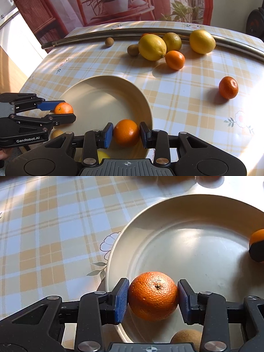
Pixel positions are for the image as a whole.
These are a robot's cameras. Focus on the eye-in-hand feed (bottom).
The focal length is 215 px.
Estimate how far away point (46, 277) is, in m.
0.184
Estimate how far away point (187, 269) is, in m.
0.194
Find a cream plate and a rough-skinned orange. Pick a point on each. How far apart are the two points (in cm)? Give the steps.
Cream plate: at (185, 245), depth ≈ 21.2 cm
Rough-skinned orange: at (153, 285), depth ≈ 13.7 cm
Gap across the image ≈ 3.9 cm
Depth gap = 21.2 - 13.7 = 7.5 cm
Total distance = sqrt(gap across the image^2 + depth gap^2) = sqrt(3.9^2 + 7.5^2) = 8.5 cm
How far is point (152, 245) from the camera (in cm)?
20.7
